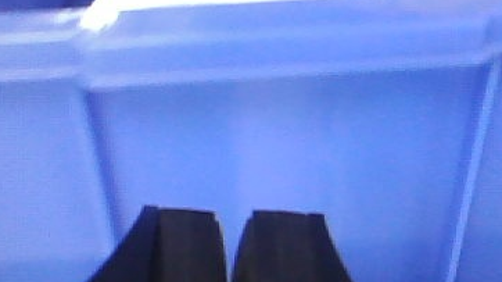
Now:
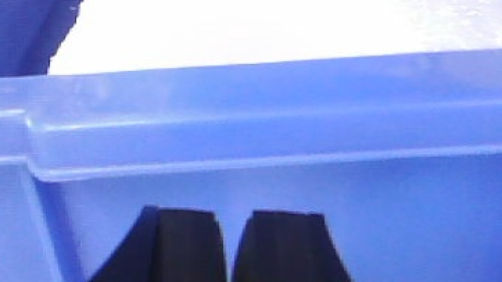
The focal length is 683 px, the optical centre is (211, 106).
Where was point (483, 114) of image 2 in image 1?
[428, 34]
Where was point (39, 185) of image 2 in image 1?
[83, 97]
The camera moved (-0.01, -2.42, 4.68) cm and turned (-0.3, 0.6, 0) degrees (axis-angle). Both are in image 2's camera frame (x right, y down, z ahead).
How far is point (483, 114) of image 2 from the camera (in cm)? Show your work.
In image 1: (428, 34)
Lens distortion: small
With the camera's turn undone = (428, 34) rotated by (0.3, -0.6, 0) degrees = (420, 31)
Parallax in y = 31 − 114 = -83 px
Pixels from centre = 31 − 106 = -75 px
Depth = (focal length × move down − pixels from centre × move ahead) ÷ parallax = (683 × (-2.42) − (-75) × 4.68) ÷ (-83) = (-1652.86 − (-351)) ÷ (-83) = -1301.86 ÷ (-83) = 15.7 cm
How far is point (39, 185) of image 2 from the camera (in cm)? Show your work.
In image 1: (83, 97)
Lens distortion: small
With the camera's turn undone = (83, 97) rotated by (0.3, -0.6, 0) degrees = (76, 93)
Parallax in y = 93 − 185 = -92 px
Pixels from centre = 93 − 106 = -13 px
Depth = (focal length × move down − pixels from centre × move ahead) ÷ parallax = (683 × (-2.42) − (-13) × 4.68) ÷ (-92) = (-1652.86 − (-60.84)) ÷ (-92) = -1592.02 ÷ (-92) = 17.3 cm
